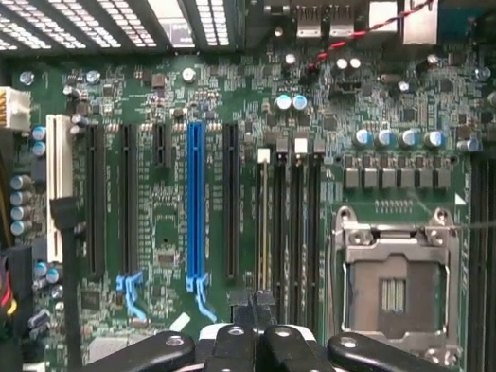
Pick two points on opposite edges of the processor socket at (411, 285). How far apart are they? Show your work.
True size ≈ 6.8 cm
Edges: (343, 286), (458, 285)
Size in pixels = √((458 − 343)² + (286 − 285)²) = 115 px
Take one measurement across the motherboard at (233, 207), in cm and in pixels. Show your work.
True size ≈ 27.2 cm
Edges: (13, 212), (470, 203)
Size in pixels = √((470 − 13)² + (212 − 203)²) = 457 px
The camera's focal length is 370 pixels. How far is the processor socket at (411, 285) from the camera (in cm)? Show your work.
Distance = focal length × true size ÷ size in pixels = 370 × 6.8 ÷ 115 = 21.9 cm
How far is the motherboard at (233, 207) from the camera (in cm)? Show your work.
Distance = focal length × true size ÷ size in pixels = 370 × 27.2 ÷ 457 = 22.0 cm
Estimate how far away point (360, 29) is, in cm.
20.5
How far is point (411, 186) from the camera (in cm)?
21.2
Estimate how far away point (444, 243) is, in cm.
21.3
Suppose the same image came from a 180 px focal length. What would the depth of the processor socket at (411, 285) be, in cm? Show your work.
Distance = focal length × true size ÷ size in pixels = 180 × 6.8 ÷ 115 = 10.6 cm
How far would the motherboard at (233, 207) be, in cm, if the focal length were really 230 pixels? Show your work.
Distance = focal length × true size ÷ size in pixels = 230 × 27.2 ÷ 457 = 13.7 cm
